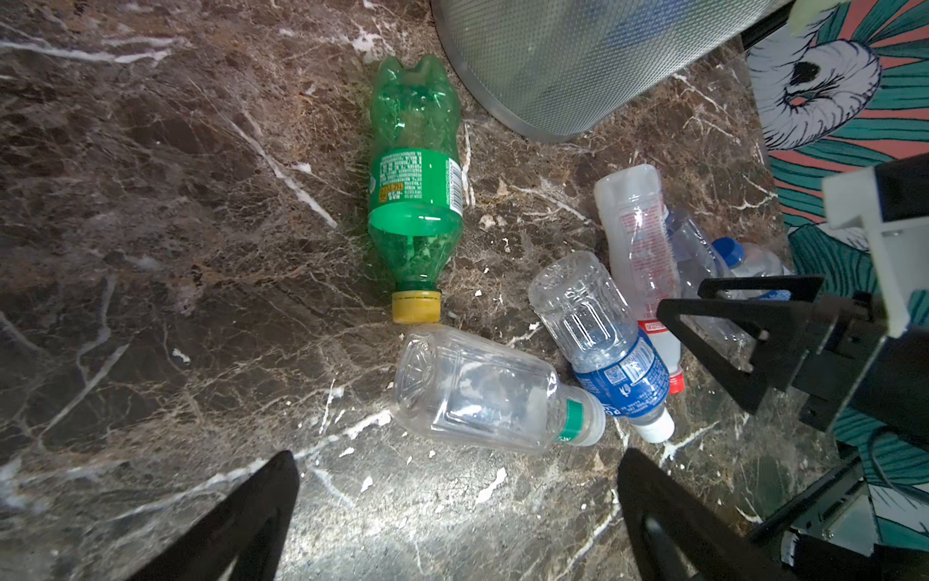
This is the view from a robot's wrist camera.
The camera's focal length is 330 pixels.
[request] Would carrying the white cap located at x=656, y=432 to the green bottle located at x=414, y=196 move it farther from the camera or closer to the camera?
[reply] closer
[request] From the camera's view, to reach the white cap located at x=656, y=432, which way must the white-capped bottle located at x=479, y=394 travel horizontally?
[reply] right
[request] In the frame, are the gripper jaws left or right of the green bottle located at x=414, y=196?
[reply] right
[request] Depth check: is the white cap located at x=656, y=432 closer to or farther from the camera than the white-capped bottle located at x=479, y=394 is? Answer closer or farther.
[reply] farther
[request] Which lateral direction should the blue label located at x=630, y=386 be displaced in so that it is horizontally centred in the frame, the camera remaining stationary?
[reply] left
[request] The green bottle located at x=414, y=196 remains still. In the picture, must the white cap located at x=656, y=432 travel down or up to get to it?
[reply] up
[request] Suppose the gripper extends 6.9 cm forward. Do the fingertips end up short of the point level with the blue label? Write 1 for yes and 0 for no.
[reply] 1
